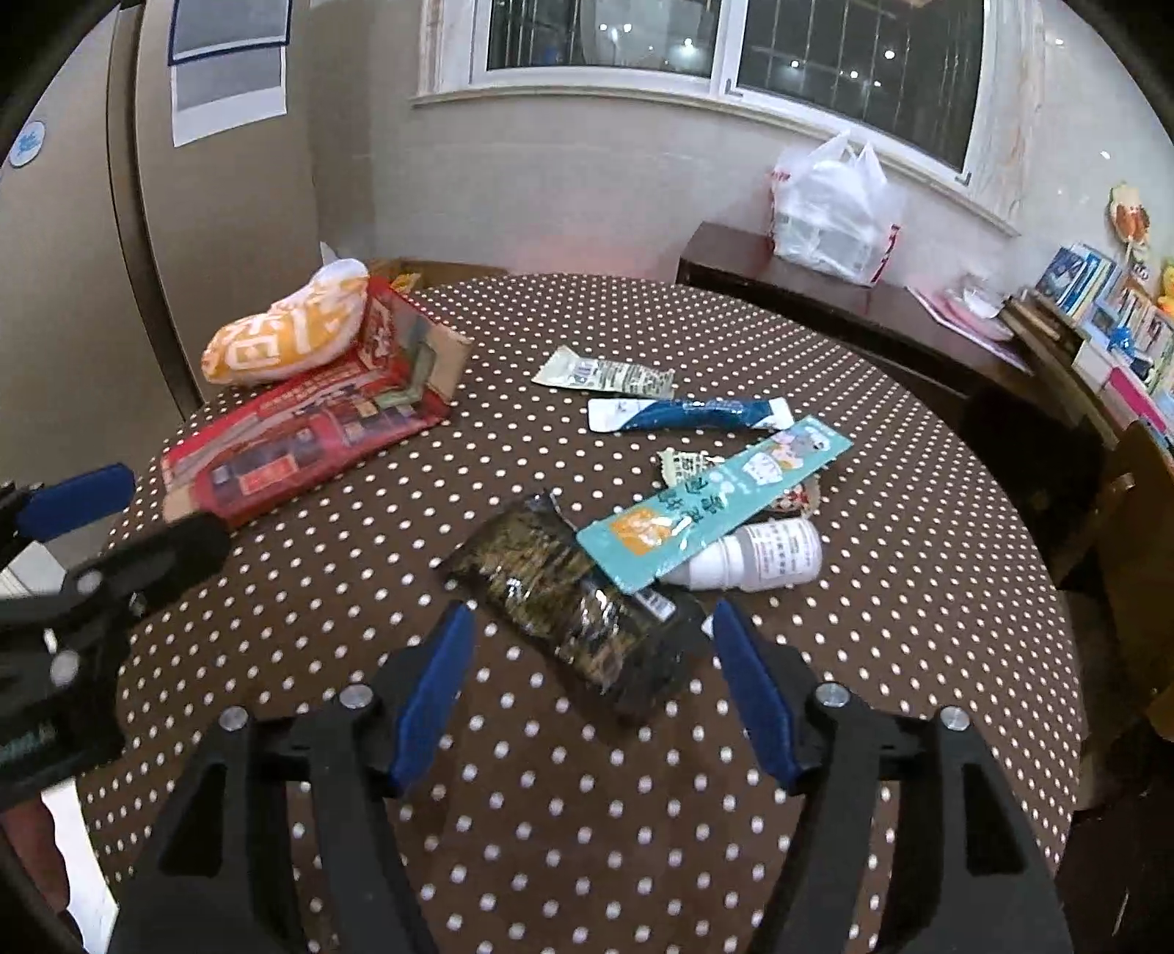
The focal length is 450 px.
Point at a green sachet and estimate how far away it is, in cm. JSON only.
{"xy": [602, 376], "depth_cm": 24.4}
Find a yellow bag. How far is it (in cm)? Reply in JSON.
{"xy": [287, 335], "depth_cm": 19.5}
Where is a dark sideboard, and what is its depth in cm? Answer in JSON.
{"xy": [843, 309], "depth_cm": 59.4}
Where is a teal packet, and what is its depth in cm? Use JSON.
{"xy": [712, 500], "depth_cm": 16.6}
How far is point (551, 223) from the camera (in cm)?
102.0
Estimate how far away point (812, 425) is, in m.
0.20
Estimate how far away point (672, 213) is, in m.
0.92
